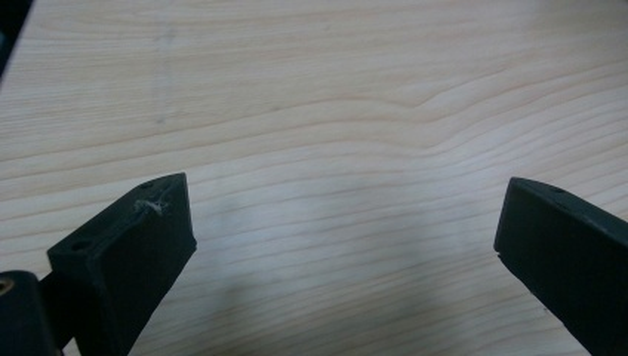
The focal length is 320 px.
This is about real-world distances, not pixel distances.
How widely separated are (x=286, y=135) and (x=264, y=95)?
2.8 cm

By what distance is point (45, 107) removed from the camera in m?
0.157

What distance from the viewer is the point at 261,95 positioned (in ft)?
0.527

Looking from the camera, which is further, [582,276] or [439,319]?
[439,319]

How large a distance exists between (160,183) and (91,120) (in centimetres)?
10.7

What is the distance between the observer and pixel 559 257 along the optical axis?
6.6 centimetres

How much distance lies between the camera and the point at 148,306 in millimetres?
65

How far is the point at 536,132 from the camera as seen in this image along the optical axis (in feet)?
0.486

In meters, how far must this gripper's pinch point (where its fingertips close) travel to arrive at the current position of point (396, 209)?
0.028

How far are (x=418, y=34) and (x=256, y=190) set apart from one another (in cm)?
13.3

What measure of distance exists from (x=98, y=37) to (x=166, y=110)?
3.12 inches

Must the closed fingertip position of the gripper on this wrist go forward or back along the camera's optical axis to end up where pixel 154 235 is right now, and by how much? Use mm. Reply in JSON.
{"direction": "back", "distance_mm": 46}

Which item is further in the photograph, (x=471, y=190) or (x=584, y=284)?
(x=471, y=190)

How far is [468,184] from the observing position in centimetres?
13.4

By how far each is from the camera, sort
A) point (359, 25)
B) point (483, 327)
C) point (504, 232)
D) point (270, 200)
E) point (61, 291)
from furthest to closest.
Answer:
point (359, 25)
point (270, 200)
point (483, 327)
point (504, 232)
point (61, 291)

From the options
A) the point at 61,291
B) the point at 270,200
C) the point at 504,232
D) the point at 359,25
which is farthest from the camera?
the point at 359,25

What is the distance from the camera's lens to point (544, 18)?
0.636ft

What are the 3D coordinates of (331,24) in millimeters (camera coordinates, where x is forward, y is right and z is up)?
(191, 10, 91)

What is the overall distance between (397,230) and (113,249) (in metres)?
0.096

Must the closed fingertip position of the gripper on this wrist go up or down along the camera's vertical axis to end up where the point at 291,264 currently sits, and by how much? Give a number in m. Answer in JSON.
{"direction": "down", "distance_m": 0.024}

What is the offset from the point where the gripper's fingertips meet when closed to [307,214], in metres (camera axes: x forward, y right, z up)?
(0.014, -0.012, -0.007)

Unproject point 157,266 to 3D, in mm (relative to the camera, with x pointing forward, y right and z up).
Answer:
(68, -33, -19)

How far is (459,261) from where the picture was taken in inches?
4.61

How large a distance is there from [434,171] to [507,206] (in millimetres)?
58

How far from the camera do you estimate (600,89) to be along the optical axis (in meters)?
0.163

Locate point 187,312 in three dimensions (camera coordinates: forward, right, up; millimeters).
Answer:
(109, -43, -45)
